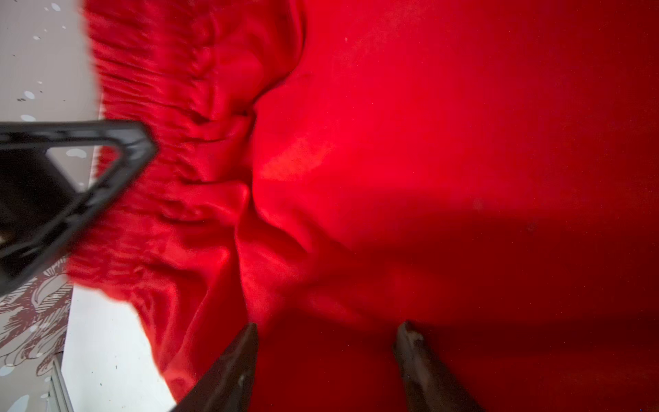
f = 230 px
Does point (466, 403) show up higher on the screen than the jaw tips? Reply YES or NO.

NO

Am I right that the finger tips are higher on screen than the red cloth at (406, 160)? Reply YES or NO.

NO

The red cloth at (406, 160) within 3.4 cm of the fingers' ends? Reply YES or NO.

NO

